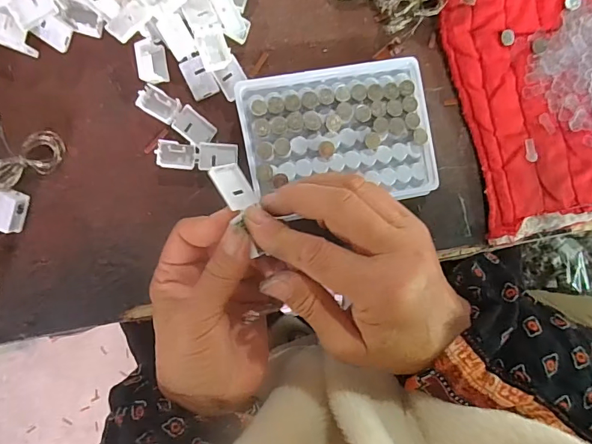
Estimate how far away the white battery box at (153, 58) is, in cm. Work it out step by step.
Edge pixels: (147, 38), (154, 84)
True size ~ 3.2 cm
Size in pixels = sqrt((154 - 147)**2 + (84 - 38)**2) = 47 px
Focal length ~ 430 px
Distance from the camera = focal length * true size / size in pixels = 430 * 3.2 / 47 = 29.3 cm
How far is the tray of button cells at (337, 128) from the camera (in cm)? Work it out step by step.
Edge pixels: (240, 128), (430, 128)
True size ~ 13.6 cm
Size in pixels = 430 - 240 = 190 px
Distance from the camera = focal length * true size / size in pixels = 430 * 13.6 / 190 = 30.8 cm
